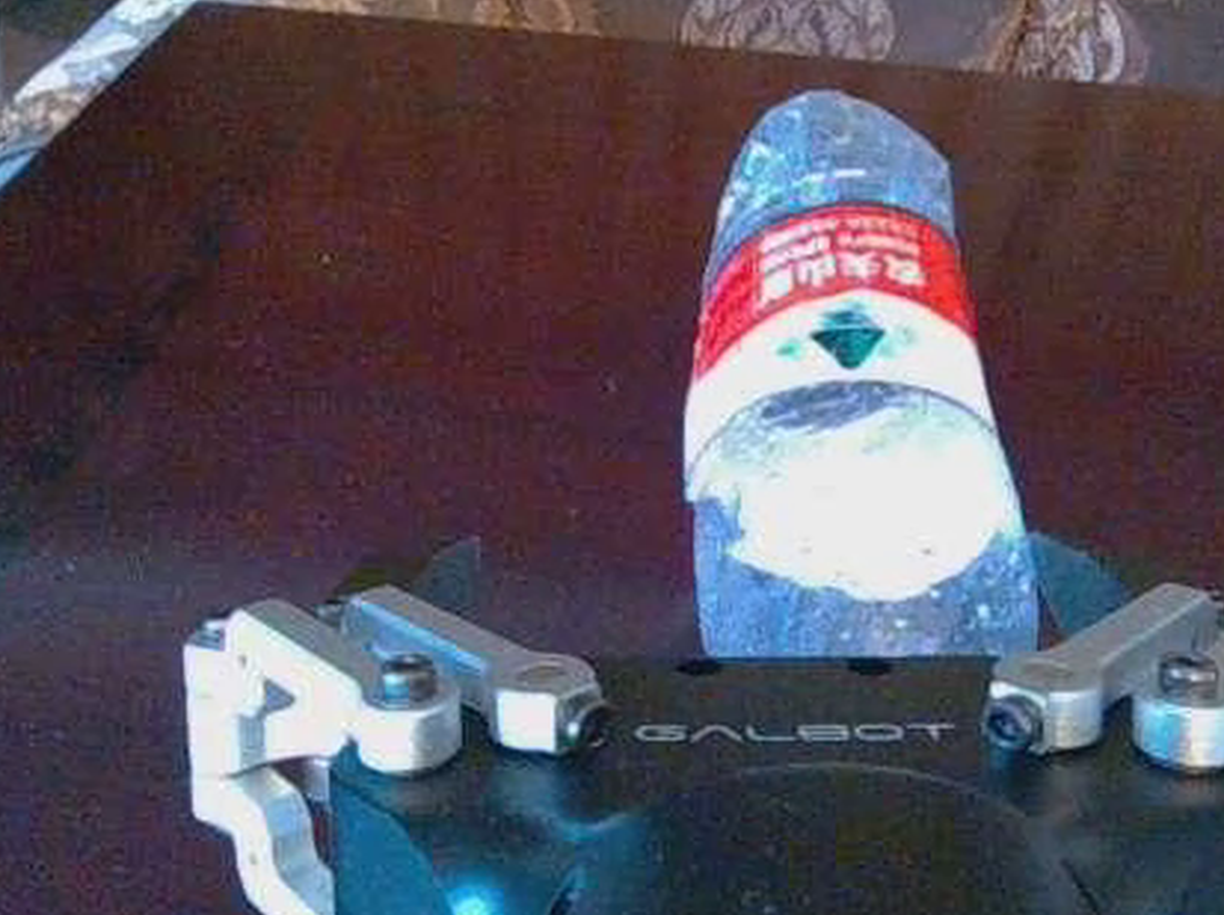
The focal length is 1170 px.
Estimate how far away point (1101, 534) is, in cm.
27.6
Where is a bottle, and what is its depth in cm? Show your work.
Location: (849, 472)
Edges: (687, 397), (979, 364)
Span in the image = sqrt((979 - 687)**2 + (397 - 364)**2) = 294 px
True span ~ 5.8 cm
Distance = focal length * true span / span in the image = 1170 * 5.8 / 294 = 23.1 cm
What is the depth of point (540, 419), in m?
0.29
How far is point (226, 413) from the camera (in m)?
0.29
